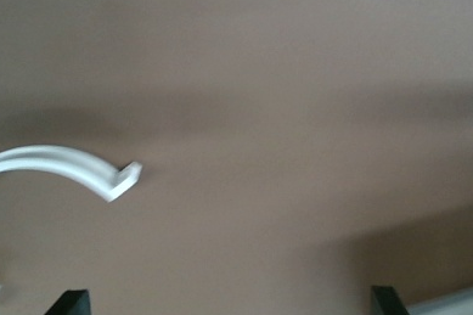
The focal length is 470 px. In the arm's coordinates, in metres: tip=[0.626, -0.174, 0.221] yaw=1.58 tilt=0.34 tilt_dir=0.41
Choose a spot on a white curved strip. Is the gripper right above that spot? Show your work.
White curved strip: at (90, 170)
Going straight down, the gripper lands at: (209, 86)
Gap right in the image ≈ -0.098 m
Gap up in the image ≈ -0.060 m
Image right, in the arm's axes = (cos(yaw), sin(yaw)) = (cos(1.58), sin(1.58)) = (-0.009, 1.000)
Image up, in the arm's axes = (-sin(yaw), cos(yaw)) = (-1.000, -0.009)
Move = gap right × image right + gap up × image up = -0.098 × (-0.009, 1.000) + (-0.060) × (-1.000, -0.009) = (0.061, -0.097) m
Target = tip + move = (0.626, -0.174) + (0.061, -0.097) = (0.687, -0.271) m
Distance to move = √(0.061² + (-0.097)²) = 0.115 m
Lined up (within 0.02 m)? 0.115 ≥ 0.02, so no
